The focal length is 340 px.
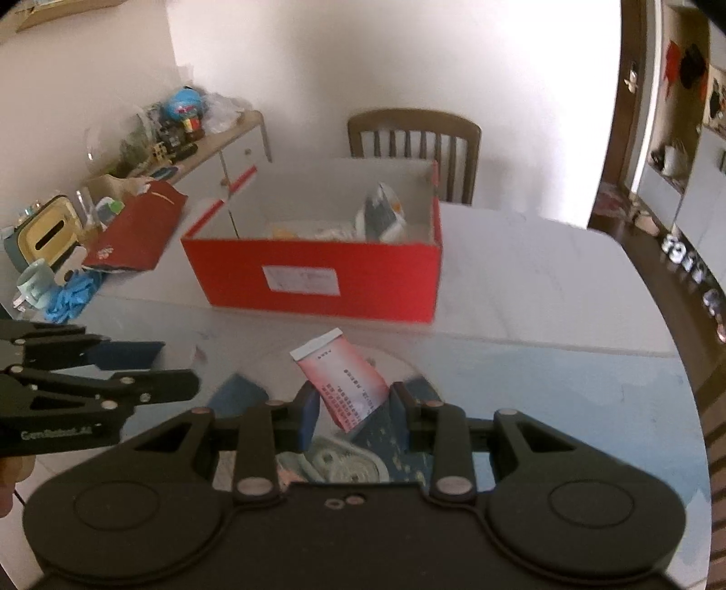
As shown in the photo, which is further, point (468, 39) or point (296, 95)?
point (296, 95)

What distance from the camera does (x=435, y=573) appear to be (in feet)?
0.121

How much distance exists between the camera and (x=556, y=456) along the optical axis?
0.060 metres

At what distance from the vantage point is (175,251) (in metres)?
0.521

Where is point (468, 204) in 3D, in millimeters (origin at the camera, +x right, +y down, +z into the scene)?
(389, -371, 1080)

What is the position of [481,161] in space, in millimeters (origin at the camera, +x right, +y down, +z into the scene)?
(443, -530, 1051)

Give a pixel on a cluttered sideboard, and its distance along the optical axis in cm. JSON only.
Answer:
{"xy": [228, 149], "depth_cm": 92.6}

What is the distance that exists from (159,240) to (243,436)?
58.2 cm

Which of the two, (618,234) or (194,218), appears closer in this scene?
(194,218)

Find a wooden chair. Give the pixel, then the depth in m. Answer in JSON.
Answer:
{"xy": [414, 120], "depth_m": 0.975}

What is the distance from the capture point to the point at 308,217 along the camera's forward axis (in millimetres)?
522

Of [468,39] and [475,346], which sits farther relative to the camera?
[468,39]

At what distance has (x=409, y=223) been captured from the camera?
1.630 feet

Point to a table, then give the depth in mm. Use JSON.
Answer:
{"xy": [522, 272], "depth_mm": 407}

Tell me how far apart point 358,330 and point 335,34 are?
40.64 inches

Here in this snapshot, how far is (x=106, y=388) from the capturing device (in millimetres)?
123

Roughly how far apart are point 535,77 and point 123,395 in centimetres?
122.9

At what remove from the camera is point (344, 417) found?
13.0 cm

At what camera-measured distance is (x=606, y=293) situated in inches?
14.43

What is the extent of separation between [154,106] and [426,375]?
126.4cm
